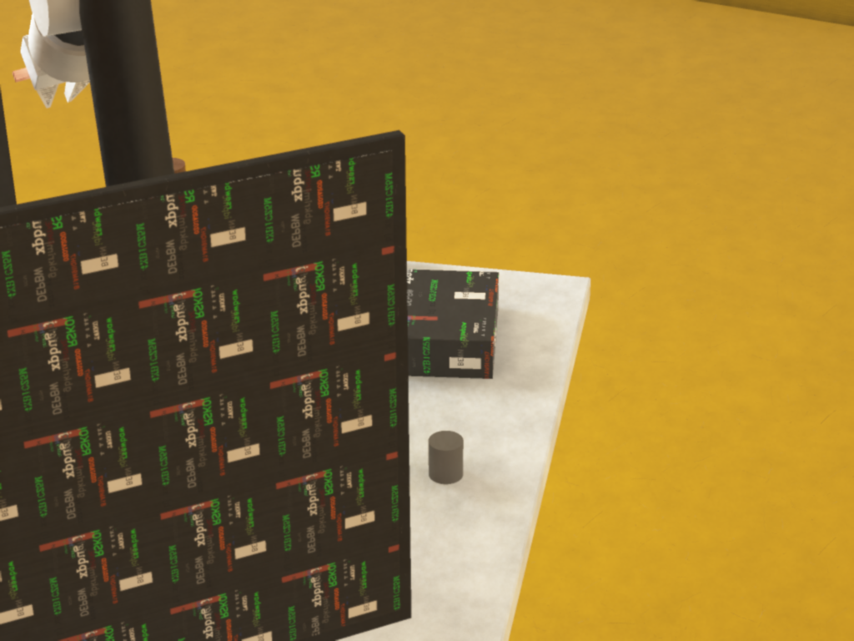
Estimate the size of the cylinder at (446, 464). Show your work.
Real size ≈ 4.9 cm
Opposite edges: (446, 431), (446, 483)
Size in pixels = 483 − 431 = 52 px
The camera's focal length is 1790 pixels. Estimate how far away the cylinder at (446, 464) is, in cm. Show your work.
Depth = focal length × real size / size in pixels = 1790 × 4.9 / 52 = 168.7 cm
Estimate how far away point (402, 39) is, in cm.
434.2
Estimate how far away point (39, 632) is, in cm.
115.3
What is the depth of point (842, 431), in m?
2.896
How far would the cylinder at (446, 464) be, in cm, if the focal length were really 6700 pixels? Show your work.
Depth = focal length × real size / size in pixels = 6700 × 4.9 / 52 = 631.3 cm
